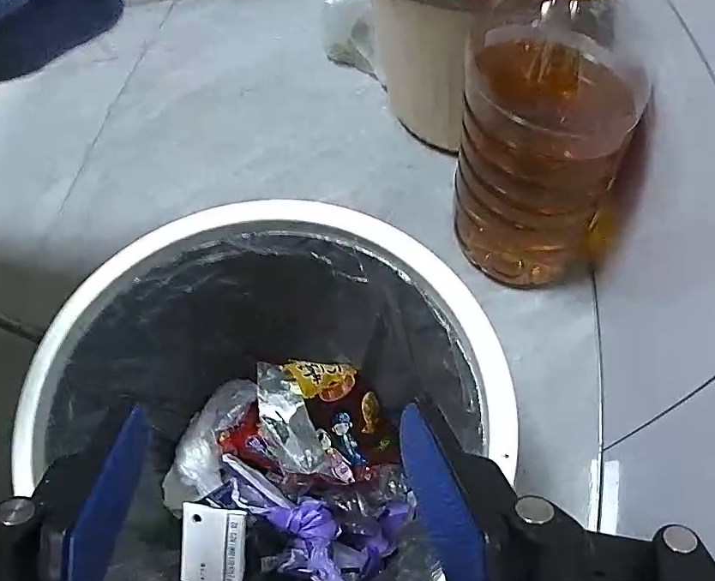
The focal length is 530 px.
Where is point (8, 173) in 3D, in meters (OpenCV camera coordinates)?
(-0.556, -0.189, 0.699)

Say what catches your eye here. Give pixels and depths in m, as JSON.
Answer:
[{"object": "full beige bin", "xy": [419, 53], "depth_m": 0.499}, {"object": "white tag", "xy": [213, 548], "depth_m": 0.266}]

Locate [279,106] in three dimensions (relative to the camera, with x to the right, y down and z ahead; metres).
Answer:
(-0.104, -0.257, 0.700)

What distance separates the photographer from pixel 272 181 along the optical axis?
0.637m

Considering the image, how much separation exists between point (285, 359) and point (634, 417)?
0.944 feet

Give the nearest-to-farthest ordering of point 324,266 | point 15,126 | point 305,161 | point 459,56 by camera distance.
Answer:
1. point 324,266
2. point 459,56
3. point 305,161
4. point 15,126

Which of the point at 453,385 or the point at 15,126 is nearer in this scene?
the point at 453,385

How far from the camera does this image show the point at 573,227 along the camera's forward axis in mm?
448

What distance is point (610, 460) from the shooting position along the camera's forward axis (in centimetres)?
42.2

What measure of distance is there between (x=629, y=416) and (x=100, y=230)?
63.4cm

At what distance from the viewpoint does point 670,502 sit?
293 millimetres

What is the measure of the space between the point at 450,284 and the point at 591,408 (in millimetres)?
312

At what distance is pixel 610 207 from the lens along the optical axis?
47.7 centimetres

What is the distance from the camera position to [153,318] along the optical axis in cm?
29.8

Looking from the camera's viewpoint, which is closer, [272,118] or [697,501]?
[697,501]

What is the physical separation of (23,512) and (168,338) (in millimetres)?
260

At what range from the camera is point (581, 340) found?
1.653ft

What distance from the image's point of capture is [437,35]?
45.9 cm
